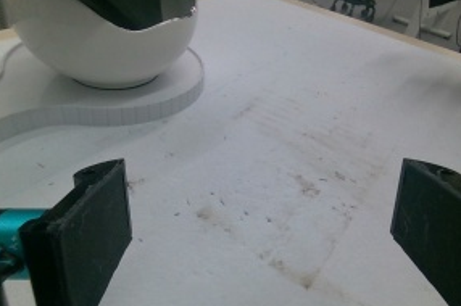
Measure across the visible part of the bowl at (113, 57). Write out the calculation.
Actual size ~ 11.6 cm
Edge pixels: (16, 31), (188, 44)
Size in the image = sqrt((188 - 16)**2 + (44 - 31)**2) = 172 px
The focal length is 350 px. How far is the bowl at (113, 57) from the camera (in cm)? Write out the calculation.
Distance = focal length * actual size / size in the image = 350 * 11.6 / 172 = 23.6 cm
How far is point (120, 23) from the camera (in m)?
0.22
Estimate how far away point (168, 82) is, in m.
0.30
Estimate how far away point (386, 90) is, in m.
0.38
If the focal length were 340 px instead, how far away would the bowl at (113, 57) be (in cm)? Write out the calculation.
Distance = focal length * actual size / size in the image = 340 * 11.6 / 172 = 22.9 cm
